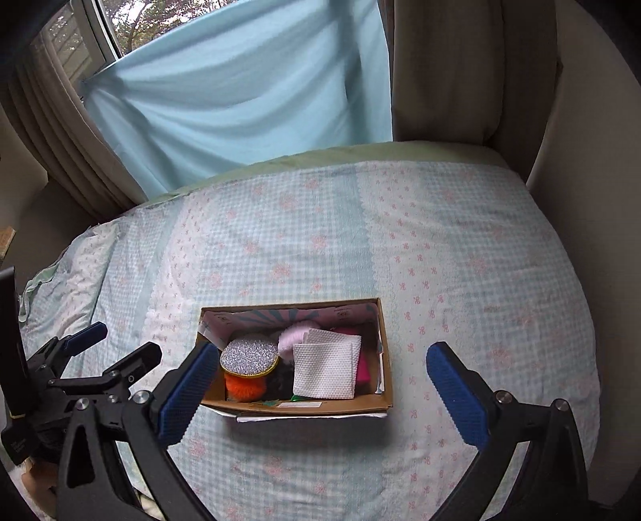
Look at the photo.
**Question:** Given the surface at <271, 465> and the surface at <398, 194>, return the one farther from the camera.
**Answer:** surface at <398, 194>

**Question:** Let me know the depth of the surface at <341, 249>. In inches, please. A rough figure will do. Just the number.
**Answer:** 21

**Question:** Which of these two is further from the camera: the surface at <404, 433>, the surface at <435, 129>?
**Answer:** surface at <435, 129>

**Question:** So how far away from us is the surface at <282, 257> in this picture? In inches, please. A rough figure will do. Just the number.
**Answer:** 22

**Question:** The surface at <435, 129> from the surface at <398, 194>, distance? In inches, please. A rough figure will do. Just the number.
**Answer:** 13

